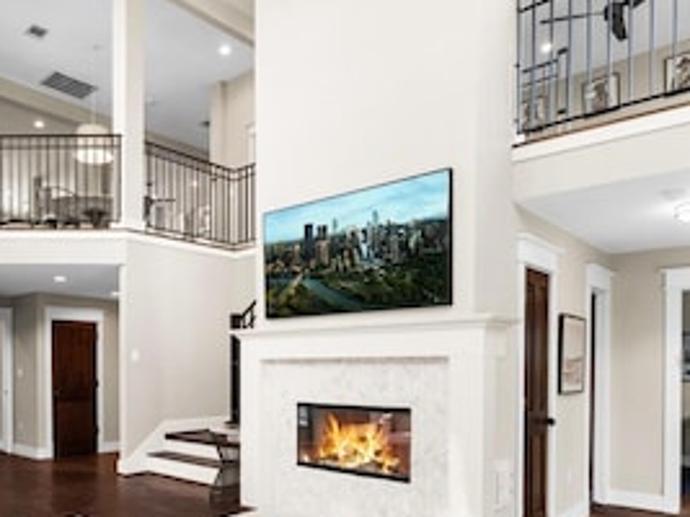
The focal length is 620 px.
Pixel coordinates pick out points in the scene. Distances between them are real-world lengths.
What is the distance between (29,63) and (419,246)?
22.5 ft

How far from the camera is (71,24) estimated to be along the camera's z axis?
7.65 m

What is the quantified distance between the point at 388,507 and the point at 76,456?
4.94 metres

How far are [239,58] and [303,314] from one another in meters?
5.24

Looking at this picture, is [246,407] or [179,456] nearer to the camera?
[246,407]

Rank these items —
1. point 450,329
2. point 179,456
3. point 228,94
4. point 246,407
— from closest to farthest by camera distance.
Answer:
point 450,329, point 246,407, point 179,456, point 228,94

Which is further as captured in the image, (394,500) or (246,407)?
(246,407)

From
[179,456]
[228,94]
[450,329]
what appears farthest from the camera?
[228,94]

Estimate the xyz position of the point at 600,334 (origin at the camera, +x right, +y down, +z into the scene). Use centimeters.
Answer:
(215, 75, 621)

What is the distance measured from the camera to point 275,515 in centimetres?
466

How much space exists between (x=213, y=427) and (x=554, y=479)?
377 centimetres

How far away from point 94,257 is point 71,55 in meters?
3.50

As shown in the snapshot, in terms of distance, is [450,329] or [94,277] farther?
[94,277]

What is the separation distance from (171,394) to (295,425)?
2.72m

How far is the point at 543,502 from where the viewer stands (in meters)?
4.77

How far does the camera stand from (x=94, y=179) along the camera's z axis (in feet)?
31.8

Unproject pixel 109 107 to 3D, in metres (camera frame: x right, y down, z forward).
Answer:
(-3.88, -2.42, 9.94)

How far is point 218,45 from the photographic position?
27.8 feet

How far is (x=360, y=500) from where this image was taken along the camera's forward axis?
4419mm

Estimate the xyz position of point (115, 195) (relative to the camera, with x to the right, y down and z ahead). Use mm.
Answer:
(-2632, -713, 6786)

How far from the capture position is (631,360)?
6.18 m

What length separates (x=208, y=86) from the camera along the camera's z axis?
956cm

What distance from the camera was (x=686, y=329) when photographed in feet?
28.2
